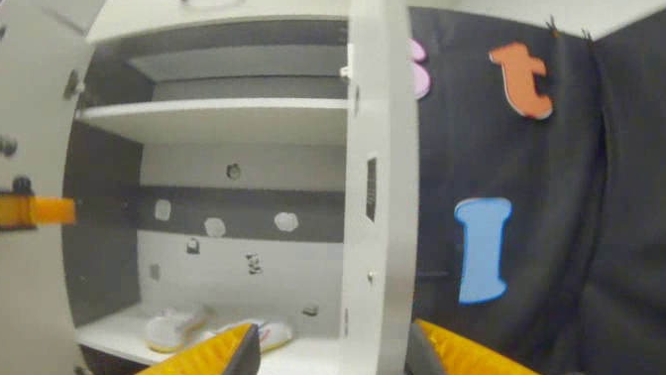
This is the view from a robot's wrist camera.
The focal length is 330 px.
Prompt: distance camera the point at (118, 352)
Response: 0.369m

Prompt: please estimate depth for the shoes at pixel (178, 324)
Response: 0.489m

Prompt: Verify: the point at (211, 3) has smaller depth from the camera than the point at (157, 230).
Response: yes

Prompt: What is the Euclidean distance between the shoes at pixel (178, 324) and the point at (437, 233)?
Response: 0.584m

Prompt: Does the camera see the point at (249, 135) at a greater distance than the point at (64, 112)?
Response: yes

